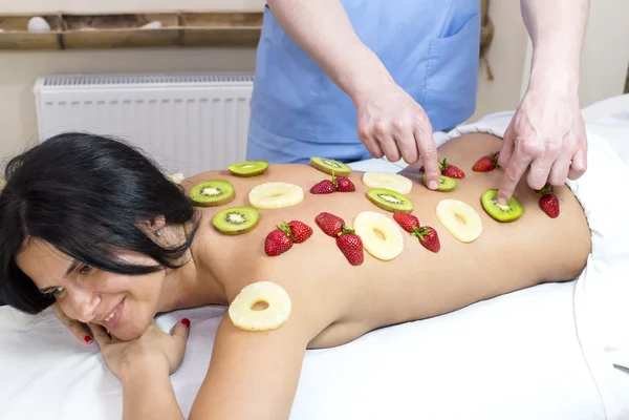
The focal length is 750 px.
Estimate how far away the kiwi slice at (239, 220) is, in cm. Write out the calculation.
Endpoints: (212, 225), (260, 215)
Physical span ≈ 8.9 cm
Span in the image = √((260 - 212)² + (225 - 215)²) = 49 px
Depth = focal length × physical span / span in the image = 750 × 8.9 / 49 = 136.2 cm
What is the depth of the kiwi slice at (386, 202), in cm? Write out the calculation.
Endpoints: (365, 192), (413, 208)
Physical span ≈ 9.5 cm
Span in the image = √((413 - 365)² + (208 - 192)²) = 51 px
Depth = focal length × physical span / span in the image = 750 × 9.5 / 51 = 139.7 cm
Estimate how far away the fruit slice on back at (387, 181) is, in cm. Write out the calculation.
Endpoints: (362, 177), (412, 187)
Physical span ≈ 10.2 cm
Span in the image = √((412 - 362)² + (187 - 177)²) = 51 px
Depth = focal length × physical span / span in the image = 750 × 10.2 / 51 = 150.0 cm
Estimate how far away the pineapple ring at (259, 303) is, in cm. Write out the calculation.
Endpoints: (228, 307), (291, 307)
Physical span ≈ 9.9 cm
Span in the image = 291 - 228 = 63 px
Depth = focal length × physical span / span in the image = 750 × 9.9 / 63 = 117.9 cm
